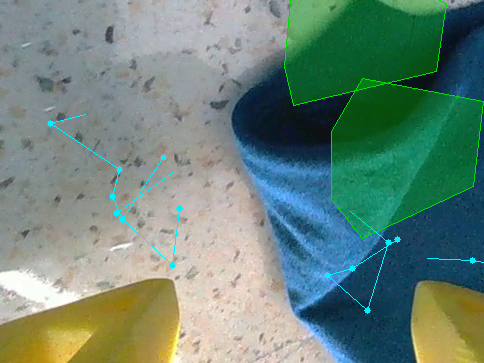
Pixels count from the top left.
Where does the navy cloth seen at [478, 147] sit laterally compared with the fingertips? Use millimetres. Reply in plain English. 56 millimeters right to line up with the navy cloth seen at [478, 147].
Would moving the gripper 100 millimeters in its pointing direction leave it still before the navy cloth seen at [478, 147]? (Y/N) N.
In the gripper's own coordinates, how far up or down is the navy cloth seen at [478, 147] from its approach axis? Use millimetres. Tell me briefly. Just 5 millimeters up.
